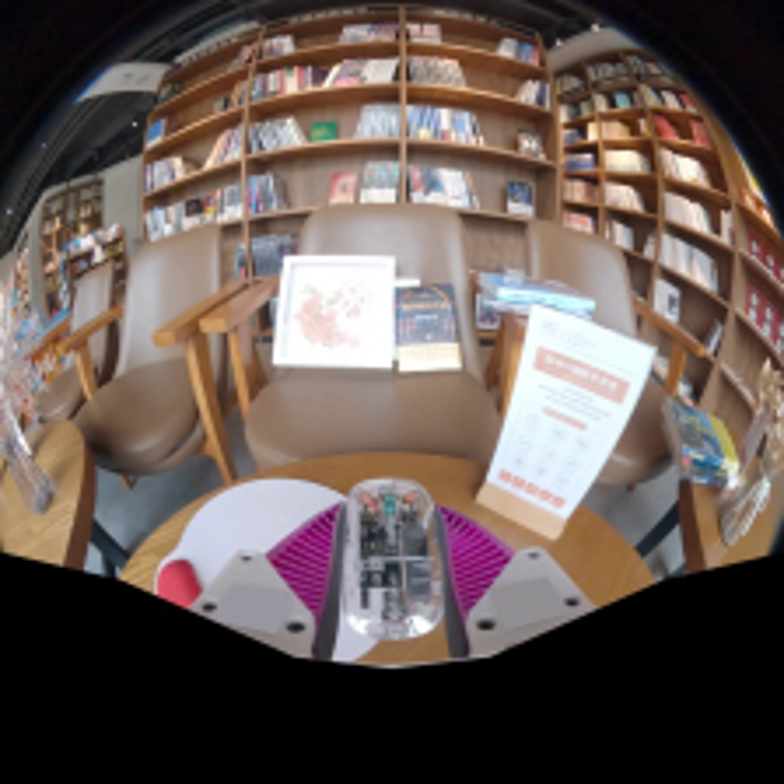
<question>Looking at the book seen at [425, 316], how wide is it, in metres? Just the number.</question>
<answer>0.148</answer>
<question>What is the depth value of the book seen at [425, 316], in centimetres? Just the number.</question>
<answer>74.1</answer>
